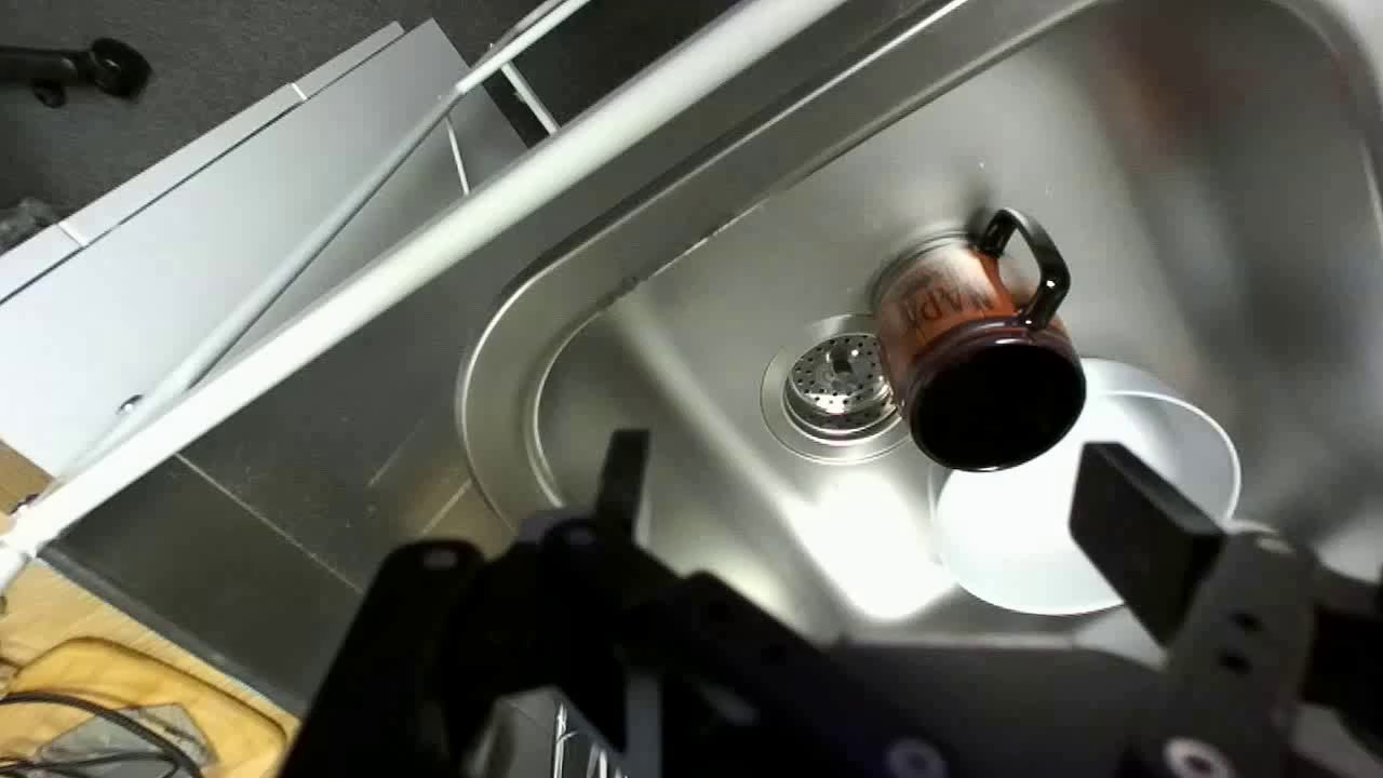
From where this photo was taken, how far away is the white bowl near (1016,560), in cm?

53.4 cm

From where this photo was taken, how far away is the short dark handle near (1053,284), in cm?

37.7 cm

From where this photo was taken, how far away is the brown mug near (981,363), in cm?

39.0 cm

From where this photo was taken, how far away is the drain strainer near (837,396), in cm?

49.6 cm

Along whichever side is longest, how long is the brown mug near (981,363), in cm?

13.0 cm

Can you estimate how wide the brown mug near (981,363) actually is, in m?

0.084 m

